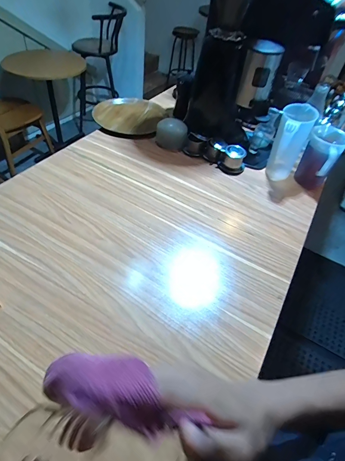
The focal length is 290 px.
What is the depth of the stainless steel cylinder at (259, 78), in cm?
89.4
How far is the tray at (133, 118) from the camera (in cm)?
116.6
